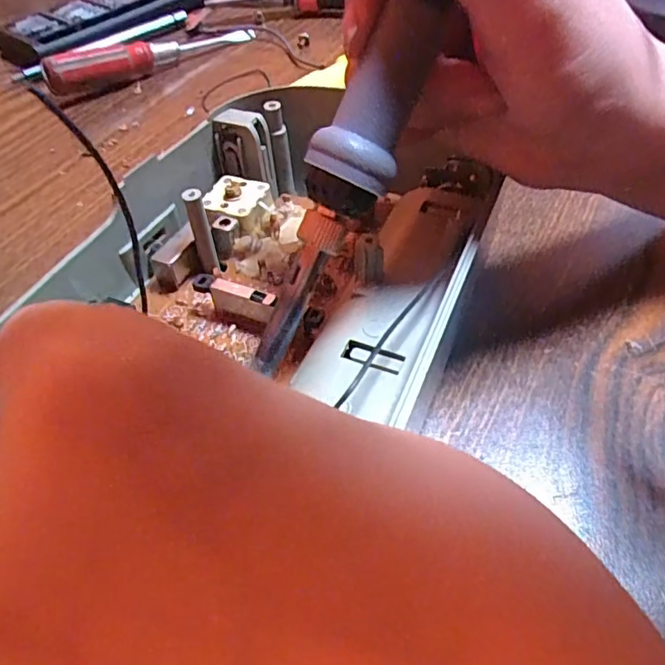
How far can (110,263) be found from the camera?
0.192 metres

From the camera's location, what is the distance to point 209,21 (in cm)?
40.6

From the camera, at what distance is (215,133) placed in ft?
0.715

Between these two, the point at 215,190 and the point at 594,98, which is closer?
the point at 594,98

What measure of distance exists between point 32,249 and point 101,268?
83 millimetres

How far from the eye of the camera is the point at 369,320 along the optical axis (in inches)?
6.44

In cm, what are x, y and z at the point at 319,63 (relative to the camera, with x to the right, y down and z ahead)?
(-0.8, -17.6, 36.4)

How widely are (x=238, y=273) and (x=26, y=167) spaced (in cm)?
16.7

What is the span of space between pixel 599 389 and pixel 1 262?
0.248 metres

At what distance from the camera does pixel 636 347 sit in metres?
0.202

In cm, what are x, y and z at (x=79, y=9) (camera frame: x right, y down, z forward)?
(-18.1, -23.1, 39.9)

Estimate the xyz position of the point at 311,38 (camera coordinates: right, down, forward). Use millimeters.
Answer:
(-15, -206, 390)

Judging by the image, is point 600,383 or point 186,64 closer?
point 600,383

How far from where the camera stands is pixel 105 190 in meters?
0.275

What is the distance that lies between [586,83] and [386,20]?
51mm

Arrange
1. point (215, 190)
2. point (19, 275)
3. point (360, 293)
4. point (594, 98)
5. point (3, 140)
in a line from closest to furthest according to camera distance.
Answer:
point (594, 98)
point (360, 293)
point (215, 190)
point (19, 275)
point (3, 140)

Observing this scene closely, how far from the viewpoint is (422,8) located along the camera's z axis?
13.0 centimetres

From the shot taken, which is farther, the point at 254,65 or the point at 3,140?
the point at 254,65

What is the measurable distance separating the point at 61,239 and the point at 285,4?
26.7 cm

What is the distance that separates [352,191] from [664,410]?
0.429 ft

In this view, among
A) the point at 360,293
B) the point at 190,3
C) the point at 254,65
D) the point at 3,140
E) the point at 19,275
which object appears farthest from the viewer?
the point at 190,3

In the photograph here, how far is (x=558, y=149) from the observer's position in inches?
6.19

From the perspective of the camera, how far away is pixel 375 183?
5.40 inches
